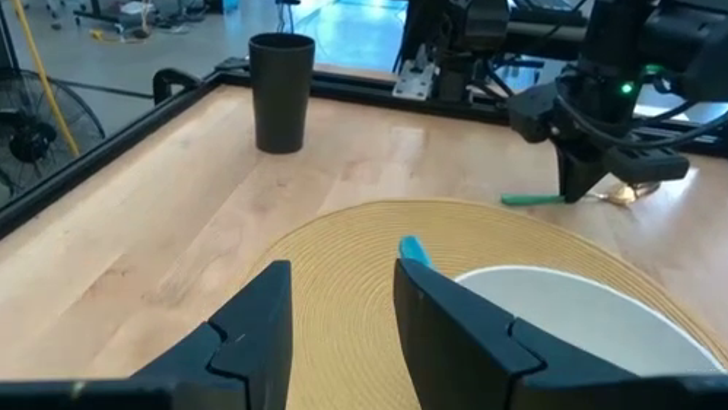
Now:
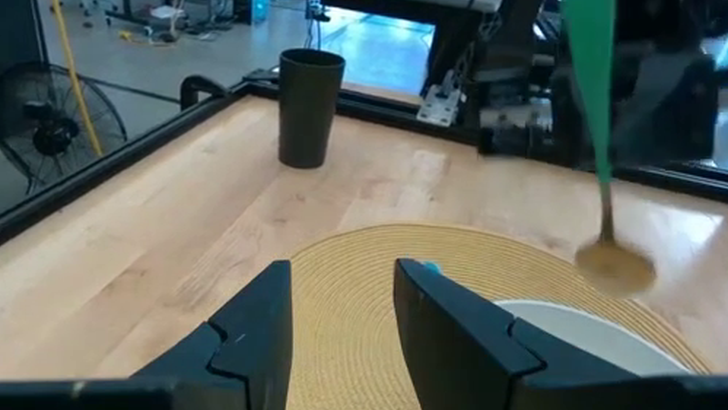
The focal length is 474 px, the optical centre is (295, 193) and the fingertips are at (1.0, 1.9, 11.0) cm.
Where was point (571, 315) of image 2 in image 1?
[556, 279]
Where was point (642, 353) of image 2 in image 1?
[626, 309]
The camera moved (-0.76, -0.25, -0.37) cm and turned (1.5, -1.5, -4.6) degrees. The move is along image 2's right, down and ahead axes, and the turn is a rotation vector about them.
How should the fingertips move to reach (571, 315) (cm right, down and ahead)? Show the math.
In image 1: (556, 279)
Lens distortion: small
Corrected for the turn = (556, 279) rotated by (-1.5, 1.5, 4.6) degrees = (566, 315)
Shift in x = 566 − 571 = -5 px, too small to triangulate
Estimated depth ≈ 29.0 cm
Right of the camera ≈ 17.0 cm
Down from the camera ≈ 7.6 cm
From the fingertips = (right, down, depth) − fingertips = (17.0, 7.6, 29.0) − (1.0, 1.9, 11.0) = (16.0, 5.7, 18.0) cm
Between the fingers? no
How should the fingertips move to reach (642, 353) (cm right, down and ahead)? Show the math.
In image 1: (626, 309)
Lens distortion: small
Corrected for the turn = (626, 309) rotated by (-1.5, 1.5, 4.6) degrees = (636, 352)
Shift in x = 636 − 642 = -6 px, too small to triangulate
Estimated depth ≈ 27.1 cm
Right of the camera ≈ 20.1 cm
Down from the camera ≈ 9.3 cm
From the fingertips = (right, down, depth) − fingertips = (20.1, 9.3, 27.1) − (1.0, 1.9, 11.0) = (19.1, 7.4, 16.1) cm
Between the fingers? no
